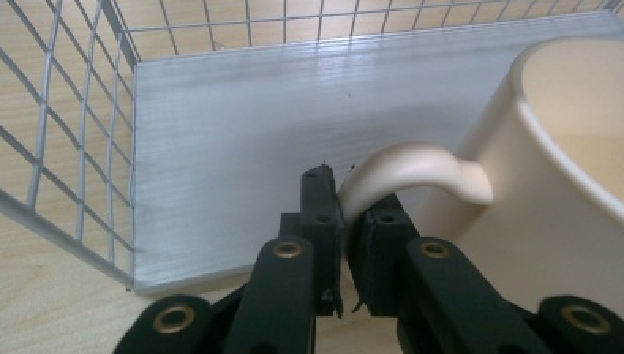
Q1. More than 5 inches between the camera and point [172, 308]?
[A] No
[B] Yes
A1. [A] No

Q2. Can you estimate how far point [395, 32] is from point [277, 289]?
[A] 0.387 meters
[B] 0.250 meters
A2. [B] 0.250 meters

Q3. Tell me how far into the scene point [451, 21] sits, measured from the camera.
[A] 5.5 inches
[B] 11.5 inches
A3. [B] 11.5 inches

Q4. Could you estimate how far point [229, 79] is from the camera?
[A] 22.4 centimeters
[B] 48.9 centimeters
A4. [A] 22.4 centimeters

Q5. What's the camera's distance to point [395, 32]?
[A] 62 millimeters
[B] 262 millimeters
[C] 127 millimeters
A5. [B] 262 millimeters

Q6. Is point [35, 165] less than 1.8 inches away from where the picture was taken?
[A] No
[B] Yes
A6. [A] No

